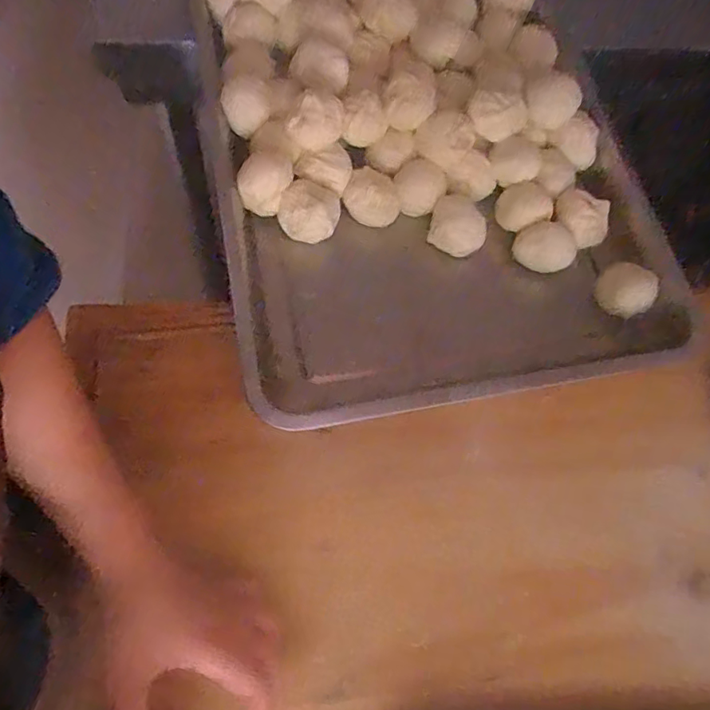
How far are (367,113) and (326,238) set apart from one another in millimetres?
122

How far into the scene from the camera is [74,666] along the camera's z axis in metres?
0.323

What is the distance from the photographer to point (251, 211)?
1.685ft

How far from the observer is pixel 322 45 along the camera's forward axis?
53.8 cm

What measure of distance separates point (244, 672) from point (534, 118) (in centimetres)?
52.3

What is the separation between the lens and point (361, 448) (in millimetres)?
476

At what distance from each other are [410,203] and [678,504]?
13.98 inches

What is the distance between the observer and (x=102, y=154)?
50.2 cm

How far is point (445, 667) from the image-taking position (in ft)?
1.342

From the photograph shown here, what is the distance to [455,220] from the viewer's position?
0.534 meters

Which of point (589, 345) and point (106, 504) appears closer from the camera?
point (106, 504)

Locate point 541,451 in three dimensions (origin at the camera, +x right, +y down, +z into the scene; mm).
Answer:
(160, 83, 490)

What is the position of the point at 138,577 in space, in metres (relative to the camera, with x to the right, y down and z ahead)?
(-0.135, 0.138, 0.354)

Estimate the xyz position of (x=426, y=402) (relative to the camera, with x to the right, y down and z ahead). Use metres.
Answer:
(0.056, 0.037, 0.444)

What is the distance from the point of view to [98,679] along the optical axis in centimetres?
32.6

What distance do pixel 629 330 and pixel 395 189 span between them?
24.8 cm

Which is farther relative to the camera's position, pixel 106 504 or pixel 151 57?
pixel 151 57

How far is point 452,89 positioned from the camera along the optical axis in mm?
564

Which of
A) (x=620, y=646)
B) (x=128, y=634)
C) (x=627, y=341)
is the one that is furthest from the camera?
(x=627, y=341)

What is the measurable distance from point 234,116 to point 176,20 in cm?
15.8

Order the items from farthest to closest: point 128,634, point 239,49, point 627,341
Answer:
point 239,49 > point 627,341 > point 128,634

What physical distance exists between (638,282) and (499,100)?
208mm

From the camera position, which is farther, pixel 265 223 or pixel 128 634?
pixel 265 223
